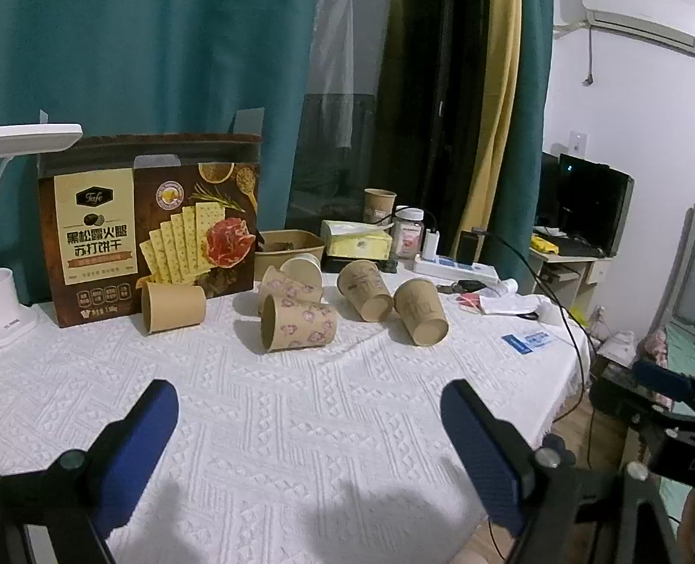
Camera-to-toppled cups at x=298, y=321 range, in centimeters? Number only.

42.8

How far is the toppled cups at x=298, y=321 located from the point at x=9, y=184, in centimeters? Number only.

49.6

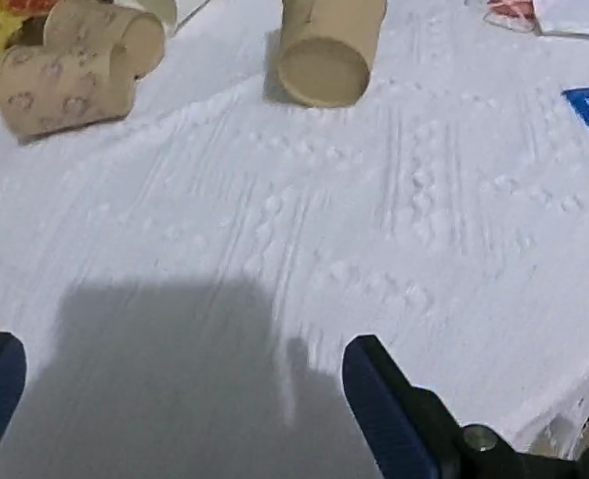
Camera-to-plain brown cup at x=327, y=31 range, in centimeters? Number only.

24.2

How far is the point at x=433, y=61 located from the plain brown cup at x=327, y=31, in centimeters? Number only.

9.6

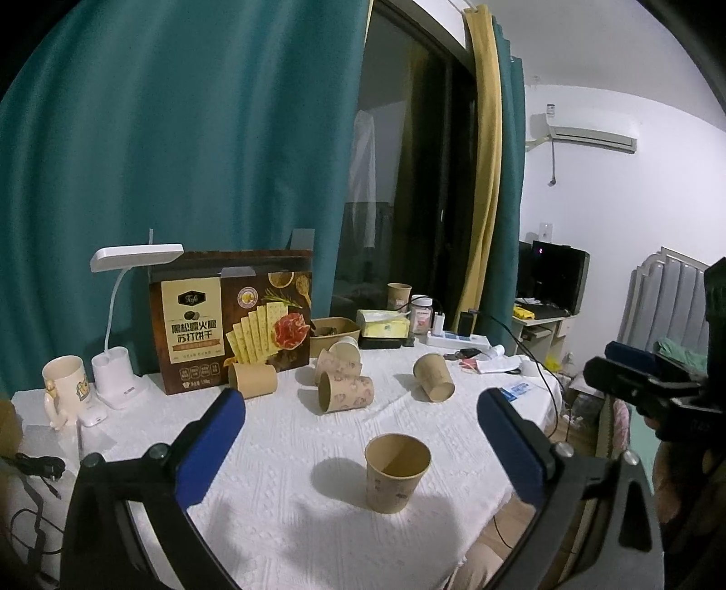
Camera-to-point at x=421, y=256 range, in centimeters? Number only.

137.6

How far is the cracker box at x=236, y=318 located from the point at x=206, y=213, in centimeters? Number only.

23.3

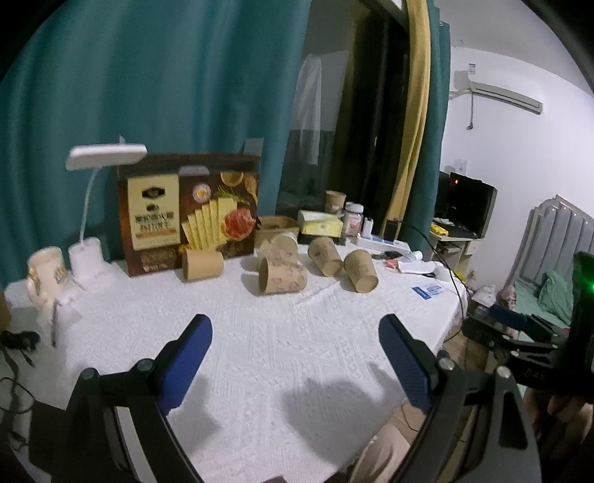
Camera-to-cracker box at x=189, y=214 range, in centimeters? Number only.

45.4

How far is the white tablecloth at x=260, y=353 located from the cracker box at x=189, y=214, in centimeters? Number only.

32.5

